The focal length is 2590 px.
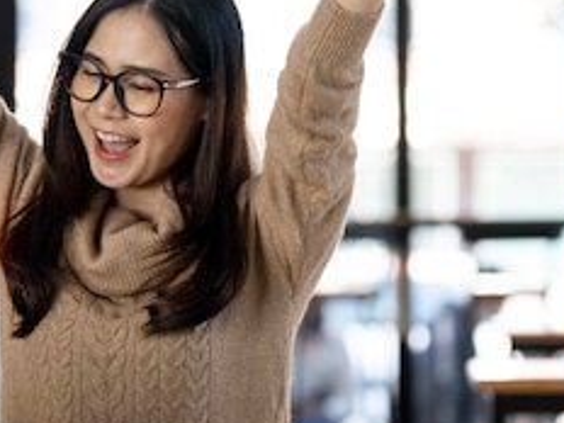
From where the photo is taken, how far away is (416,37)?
9736 mm

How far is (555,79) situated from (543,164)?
0.33 metres

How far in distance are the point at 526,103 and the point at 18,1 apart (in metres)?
1.95

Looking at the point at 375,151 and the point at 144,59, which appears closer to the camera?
the point at 144,59

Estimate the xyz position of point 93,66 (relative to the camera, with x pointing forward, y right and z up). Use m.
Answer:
(2.55, -0.19, 0.14)

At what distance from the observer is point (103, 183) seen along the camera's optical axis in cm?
258

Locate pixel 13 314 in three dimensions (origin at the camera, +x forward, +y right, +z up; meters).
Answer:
(2.64, -0.27, -0.11)

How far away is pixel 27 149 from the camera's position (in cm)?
274

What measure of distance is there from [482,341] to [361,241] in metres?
0.58

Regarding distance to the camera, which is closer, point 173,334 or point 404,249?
point 173,334

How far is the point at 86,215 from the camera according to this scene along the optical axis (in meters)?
2.66

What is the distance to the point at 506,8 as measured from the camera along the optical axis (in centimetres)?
977

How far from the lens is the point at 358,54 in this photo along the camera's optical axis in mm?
2473

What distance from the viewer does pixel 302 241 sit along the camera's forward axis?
2.59 metres

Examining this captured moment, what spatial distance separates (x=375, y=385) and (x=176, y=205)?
276 inches

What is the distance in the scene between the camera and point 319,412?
954 cm

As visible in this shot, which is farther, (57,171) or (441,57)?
(441,57)

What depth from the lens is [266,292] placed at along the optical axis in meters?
2.66

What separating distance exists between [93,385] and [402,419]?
7007 millimetres

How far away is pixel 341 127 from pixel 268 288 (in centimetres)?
22

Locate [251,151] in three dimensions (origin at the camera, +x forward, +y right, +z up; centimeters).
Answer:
(268, -3, 6)
